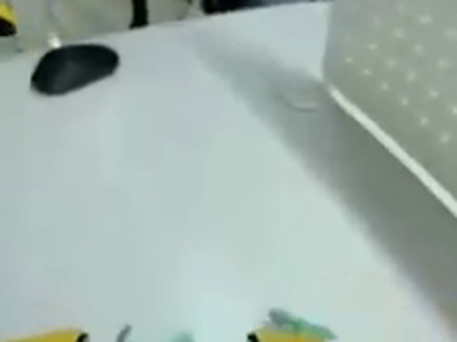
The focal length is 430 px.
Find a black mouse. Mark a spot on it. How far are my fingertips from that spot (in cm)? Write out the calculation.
Where the fingertips would meet: at (201, 310), depth ~ 12.8 cm
Black mouse: at (67, 69), depth ~ 43.7 cm
Ahead = object depth - fingertip depth = 43.7 - 12.8 = 30.9 cm
Right of the fingertips ~ -11.5 cm
Down from the fingertips ~ -12.6 cm
Total distance = sqrt(ahead**2 + right**2 + down**2) = sqrt(30.9**2 + (-11.5)**2 + (-12.6)**2) = 35.3 cm
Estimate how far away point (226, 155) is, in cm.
35.2
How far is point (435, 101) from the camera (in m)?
0.284
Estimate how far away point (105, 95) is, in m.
0.430
